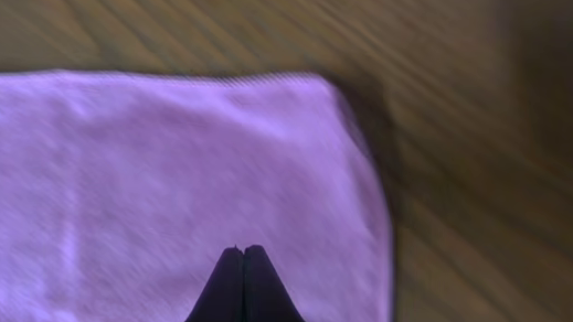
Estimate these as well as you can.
Relative to my fingers, the purple cloth near x=81, y=181 is on my left.
Ignoring sideways offset, the purple cloth near x=81, y=181 is ahead of the fingertips along the approach axis by 10.1 centimetres.
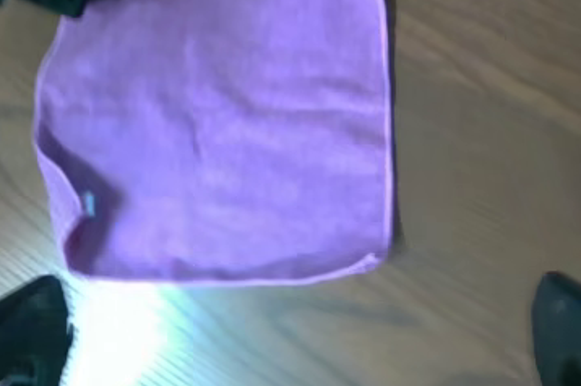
Relative to my fingers, the purple cloth near x=211, y=122 is on my left.
Ignoring sideways offset, the purple cloth near x=211, y=122 is ahead of the fingertips along the approach axis by 32.5 centimetres.
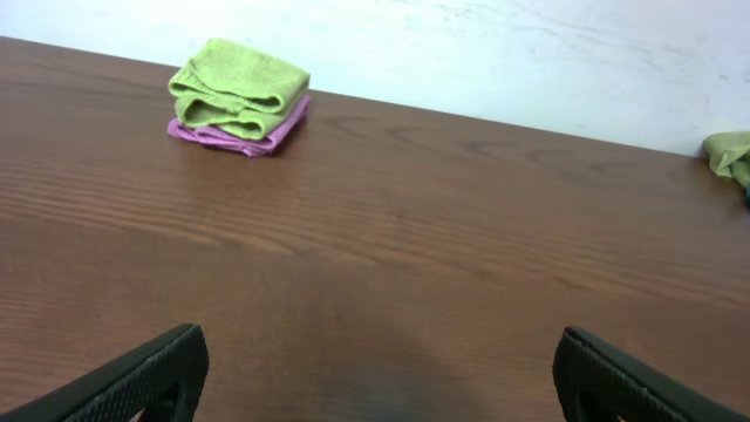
Relative to my fingers, the purple cloth near x=206, y=135 is on my left.
Ignoring sideways offset, the purple cloth near x=206, y=135 is ahead of the fingertips along the approach axis by 32.9 centimetres.
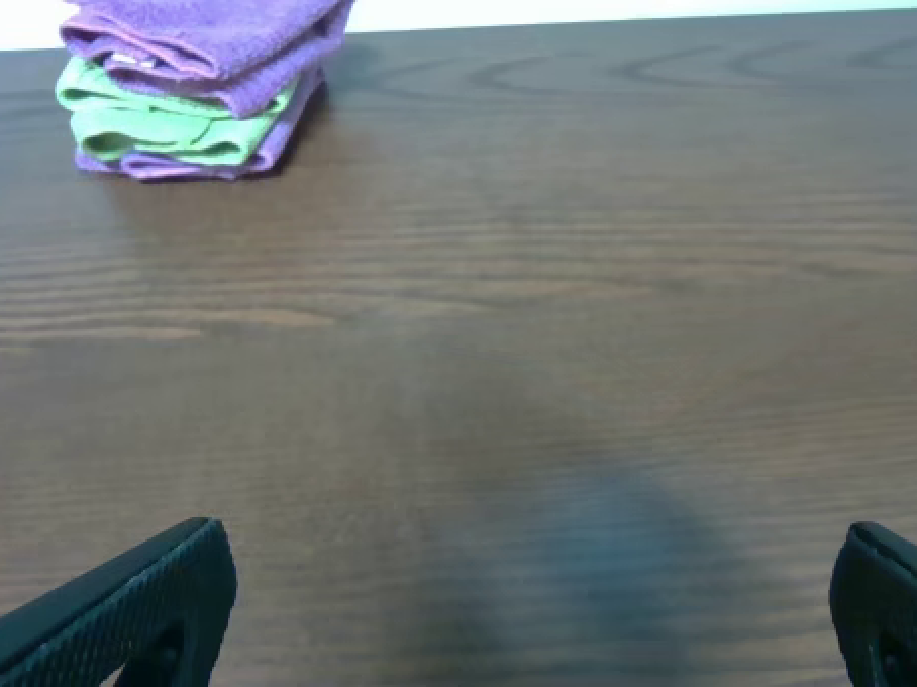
Relative to my fingers, the purple cloth near x=207, y=29 is on my left.
Ignoring sideways offset, the purple cloth near x=207, y=29 is ahead of the fingertips along the approach axis by 32.6 centimetres.
